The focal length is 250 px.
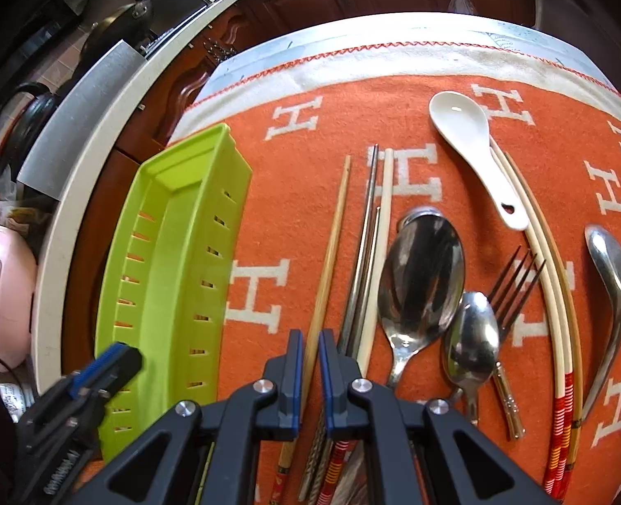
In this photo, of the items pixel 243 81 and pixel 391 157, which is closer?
pixel 391 157

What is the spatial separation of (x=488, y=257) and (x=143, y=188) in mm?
273

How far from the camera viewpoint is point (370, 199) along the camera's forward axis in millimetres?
141

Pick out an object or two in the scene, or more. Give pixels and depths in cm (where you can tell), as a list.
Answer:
- cream chopstick (385, 218): 13.2 cm
- small spoon (471, 342): 8.9 cm
- large steel spoon (422, 276): 10.0 cm
- steel ladle spoon (613, 284)
- fork (505, 311): 9.3 cm
- orange cloth (293, 185): 16.7 cm

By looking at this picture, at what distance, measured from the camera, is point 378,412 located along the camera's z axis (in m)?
0.062

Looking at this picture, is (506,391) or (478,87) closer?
(506,391)

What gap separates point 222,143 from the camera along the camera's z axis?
14.5 centimetres

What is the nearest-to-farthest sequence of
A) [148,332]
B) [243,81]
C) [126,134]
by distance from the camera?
[148,332] → [243,81] → [126,134]

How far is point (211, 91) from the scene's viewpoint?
0.294 metres

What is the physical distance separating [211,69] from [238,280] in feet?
1.957

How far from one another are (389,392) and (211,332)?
112 mm

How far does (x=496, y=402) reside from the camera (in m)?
0.081

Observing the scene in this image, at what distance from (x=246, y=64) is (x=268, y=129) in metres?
0.205

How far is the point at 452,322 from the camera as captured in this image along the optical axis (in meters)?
0.098

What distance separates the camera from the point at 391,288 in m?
0.107

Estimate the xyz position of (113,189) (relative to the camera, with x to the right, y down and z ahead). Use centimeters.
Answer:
(-29.2, -10.0, 28.2)

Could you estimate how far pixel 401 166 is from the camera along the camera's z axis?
0.463 feet

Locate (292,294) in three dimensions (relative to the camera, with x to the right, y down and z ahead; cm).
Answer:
(-1.0, 2.4, 14.2)
